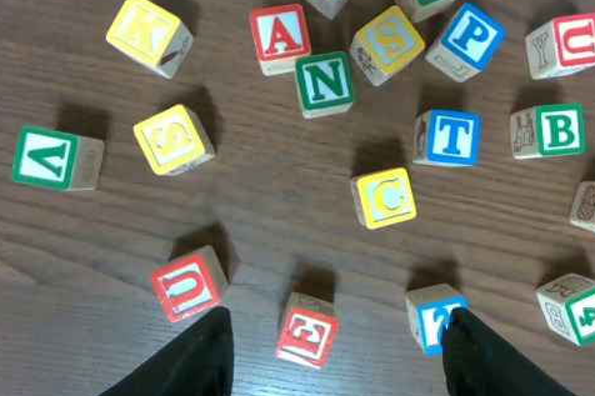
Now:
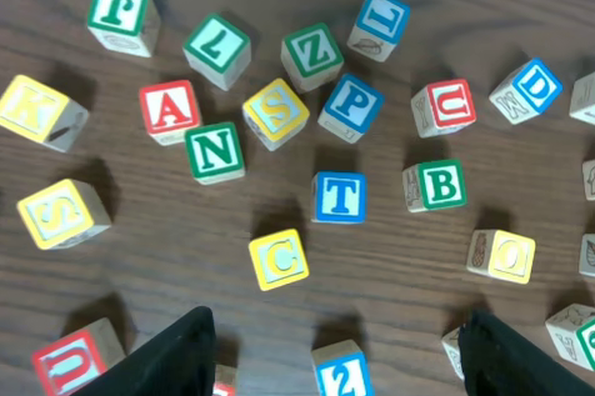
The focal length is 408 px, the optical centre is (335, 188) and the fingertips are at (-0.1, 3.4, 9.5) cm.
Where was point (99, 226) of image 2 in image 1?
[206, 155]
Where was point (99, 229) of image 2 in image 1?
[205, 158]
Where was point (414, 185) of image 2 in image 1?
[527, 129]
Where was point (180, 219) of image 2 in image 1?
[281, 152]
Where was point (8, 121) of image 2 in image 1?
[122, 43]
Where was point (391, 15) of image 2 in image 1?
out of view
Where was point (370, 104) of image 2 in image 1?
[490, 38]
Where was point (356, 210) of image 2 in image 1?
[468, 152]
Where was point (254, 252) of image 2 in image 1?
[362, 190]
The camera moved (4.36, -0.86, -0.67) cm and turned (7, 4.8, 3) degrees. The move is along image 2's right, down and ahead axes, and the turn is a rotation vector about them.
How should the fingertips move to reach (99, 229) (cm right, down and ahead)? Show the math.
Same point in image 1: (205, 158)
Lens distortion: small
Corrected for the turn = (205, 158) rotated by (-7, -4.8, -3) degrees = (166, 216)
Parallax in x = 166 - 99 = 67 px
Pixels from centre = 166 - 335 = -169 px
Depth = (focal length * move right - pixels from centre * move ahead) / parallax = (408 * 4.36 - (-169) * (-0.67)) / 67 = (1778.88 - 113.23) / 67 = 1665.65 / 67 = 24.9 cm
Right of the camera: about -14.6 cm
Down from the camera: about 2.5 cm
From the fingertips = (right, down, depth) - fingertips = (-14.6, 2.5, 24.9) - (-0.1, 3.4, 9.5) = (-14.5, -0.9, 15.4) cm
Between the fingers? no
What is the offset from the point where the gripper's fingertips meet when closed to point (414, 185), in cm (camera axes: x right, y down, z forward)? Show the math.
Same point in image 1: (527, 129)
Lens distortion: small
Corrected for the turn = (527, 129) rotated by (-7, -4.8, -3) degrees = (483, 172)
Parallax in x = 483 - 414 = 69 px
Pixels from centre = 483 - 335 = 148 px
Depth = (focal length * move right - pixels from centre * move ahead) / parallax = (408 * 4.36 - 148 * (-0.67)) / 69 = (1778.88 - (-99.16)) / 69 = 1878.04 / 69 = 27.2 cm
Right of the camera = (x - centre x) * depth / focal length = (414 - 335) * 27.2 / 408 = 5.3 cm
Down from the camera = (y - centre y) * depth / focal length = (185 - 188) * 27.2 / 408 = -0.2 cm
From the fingertips = (right, down, depth) - fingertips = (5.3, -0.2, 27.2) - (-0.1, 3.4, 9.5) = (5.4, -3.6, 17.7) cm
Between the fingers? no
